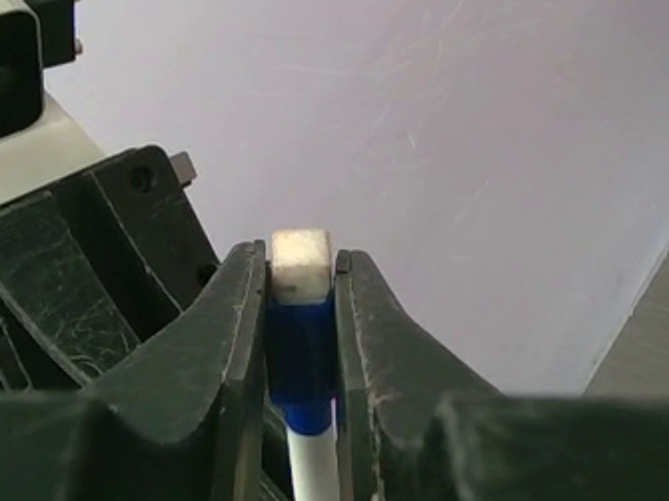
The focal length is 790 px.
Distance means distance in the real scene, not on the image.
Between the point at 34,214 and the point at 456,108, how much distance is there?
2.024 ft

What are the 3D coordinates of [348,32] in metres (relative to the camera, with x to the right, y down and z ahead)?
(0.013, -0.201, 0.709)

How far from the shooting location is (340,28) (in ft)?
2.313

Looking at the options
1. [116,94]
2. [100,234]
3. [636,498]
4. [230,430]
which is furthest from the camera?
[116,94]

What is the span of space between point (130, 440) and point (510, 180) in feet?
2.529

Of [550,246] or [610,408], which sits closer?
[610,408]

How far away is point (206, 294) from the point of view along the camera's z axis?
0.388 feet

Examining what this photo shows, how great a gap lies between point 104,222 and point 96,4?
49.1cm

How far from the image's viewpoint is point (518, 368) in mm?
806

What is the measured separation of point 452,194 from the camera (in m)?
0.763

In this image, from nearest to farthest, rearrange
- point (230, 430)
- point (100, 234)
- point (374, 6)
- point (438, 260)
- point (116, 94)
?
point (230, 430) → point (100, 234) → point (116, 94) → point (374, 6) → point (438, 260)

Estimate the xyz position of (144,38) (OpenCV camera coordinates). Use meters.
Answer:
(-0.159, -0.178, 0.641)

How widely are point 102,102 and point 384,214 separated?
27.4 cm

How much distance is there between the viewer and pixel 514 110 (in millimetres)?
781

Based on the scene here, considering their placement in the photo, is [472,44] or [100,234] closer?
[100,234]

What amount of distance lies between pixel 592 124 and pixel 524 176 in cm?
10.0

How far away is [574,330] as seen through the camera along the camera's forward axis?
79.2cm

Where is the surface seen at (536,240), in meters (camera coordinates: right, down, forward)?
(0.204, -0.011, 0.803)

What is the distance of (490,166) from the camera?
0.776 m

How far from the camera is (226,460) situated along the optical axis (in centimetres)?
7.4

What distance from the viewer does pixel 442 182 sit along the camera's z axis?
75.8 cm

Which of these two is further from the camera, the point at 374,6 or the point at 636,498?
the point at 374,6

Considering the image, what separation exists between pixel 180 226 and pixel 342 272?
0.276ft
